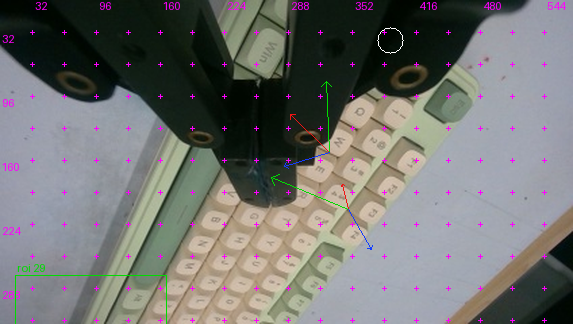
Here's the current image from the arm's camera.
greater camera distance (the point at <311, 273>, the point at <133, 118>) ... the point at <311, 273>
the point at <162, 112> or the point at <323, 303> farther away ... the point at <323, 303>
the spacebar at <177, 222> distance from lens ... 16.0 cm
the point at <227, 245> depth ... 17.5 cm
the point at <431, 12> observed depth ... 4.8 cm
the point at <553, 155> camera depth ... 25.8 cm
